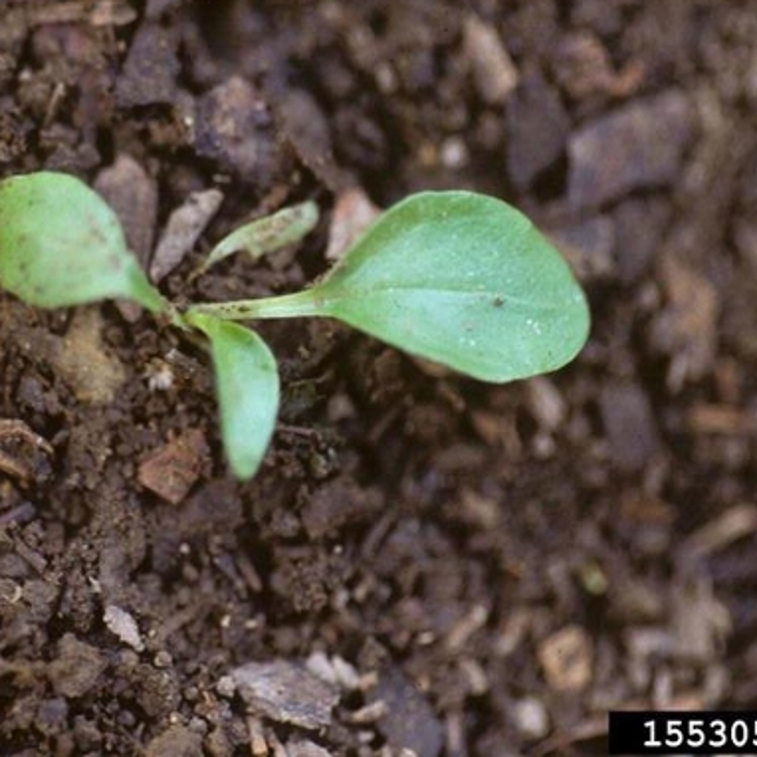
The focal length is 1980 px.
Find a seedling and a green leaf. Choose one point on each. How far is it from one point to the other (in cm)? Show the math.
Seedling: pixel (379, 286), depth ≈ 13.7 cm
Green leaf: pixel (452, 290), depth ≈ 13.8 cm
Offset across the image ≈ 0.5 cm
Depth offset = 13.8 - 13.7 = 0.1 cm
Straight-line distance = √(offset across the image² + depth offset²) = √(0.5² + 0.1²) = 0.5 cm
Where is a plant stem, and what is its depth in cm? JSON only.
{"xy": [266, 308], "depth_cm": 13.7}
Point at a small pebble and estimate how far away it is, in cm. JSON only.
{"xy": [286, 694], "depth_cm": 13.9}
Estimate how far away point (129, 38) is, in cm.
14.8
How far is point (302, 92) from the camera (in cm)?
15.4
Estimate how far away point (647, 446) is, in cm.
16.5
